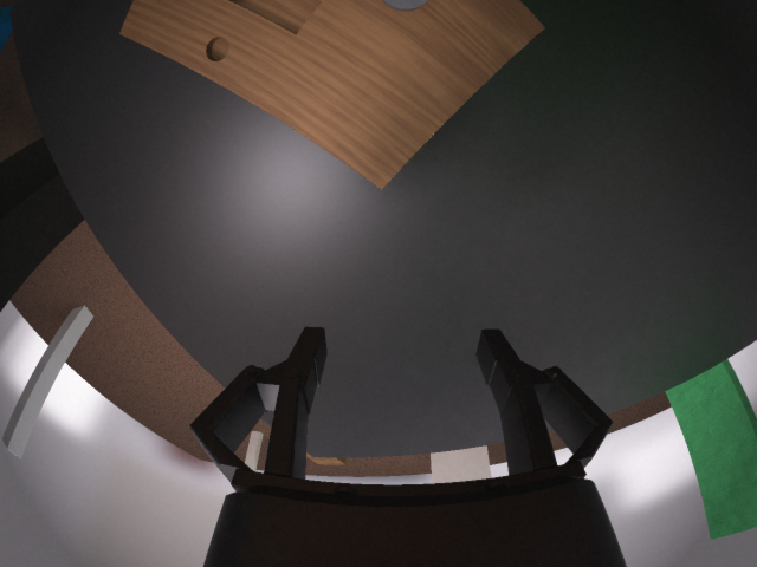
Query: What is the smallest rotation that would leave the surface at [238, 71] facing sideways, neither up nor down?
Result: 90 degrees.
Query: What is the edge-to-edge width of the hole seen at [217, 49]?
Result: 15 millimetres.
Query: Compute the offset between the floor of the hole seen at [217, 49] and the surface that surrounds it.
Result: 6 millimetres.
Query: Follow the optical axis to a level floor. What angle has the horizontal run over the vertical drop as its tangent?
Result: 41 degrees.
